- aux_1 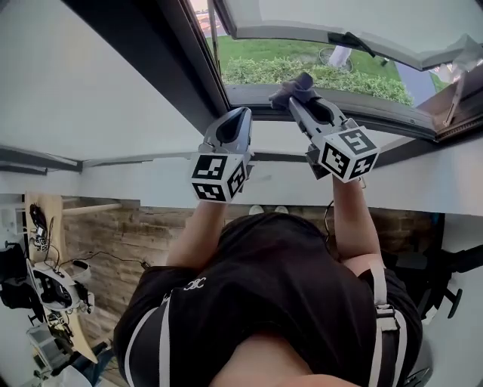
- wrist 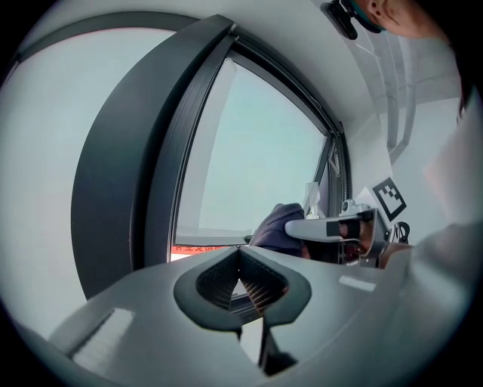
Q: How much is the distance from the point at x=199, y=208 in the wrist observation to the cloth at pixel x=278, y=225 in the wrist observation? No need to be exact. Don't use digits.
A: thirty-four centimetres
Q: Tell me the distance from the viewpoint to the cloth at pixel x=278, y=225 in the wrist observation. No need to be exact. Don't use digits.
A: sixteen centimetres
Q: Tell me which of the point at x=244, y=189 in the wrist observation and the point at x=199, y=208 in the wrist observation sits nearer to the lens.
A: the point at x=199, y=208 in the wrist observation
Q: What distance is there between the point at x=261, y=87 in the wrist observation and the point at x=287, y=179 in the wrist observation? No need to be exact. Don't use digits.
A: forty-six centimetres
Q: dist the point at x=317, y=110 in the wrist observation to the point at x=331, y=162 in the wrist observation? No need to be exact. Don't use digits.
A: thirty-five centimetres
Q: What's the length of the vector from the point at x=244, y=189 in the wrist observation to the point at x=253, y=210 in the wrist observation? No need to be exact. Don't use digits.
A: twelve centimetres
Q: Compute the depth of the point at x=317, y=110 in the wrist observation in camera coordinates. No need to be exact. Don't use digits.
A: forty-four centimetres
